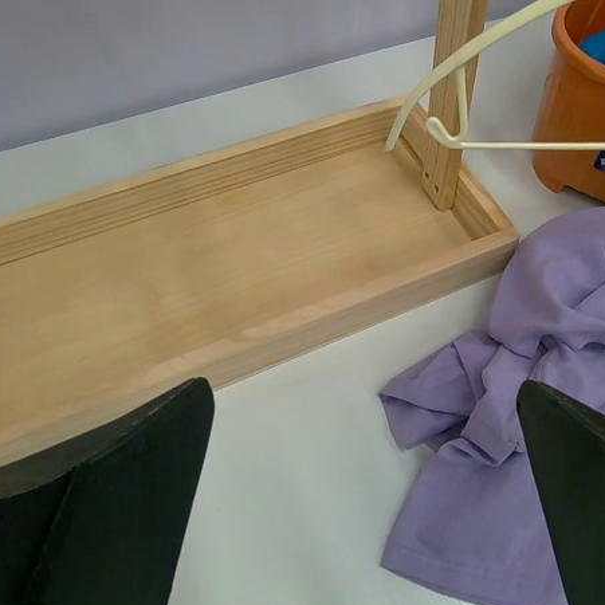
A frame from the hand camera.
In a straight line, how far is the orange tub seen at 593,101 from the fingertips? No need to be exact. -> 45 cm
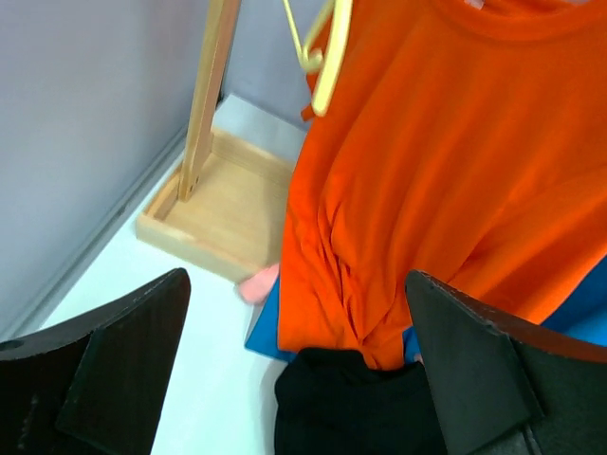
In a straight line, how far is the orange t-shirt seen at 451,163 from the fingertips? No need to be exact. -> 28 cm
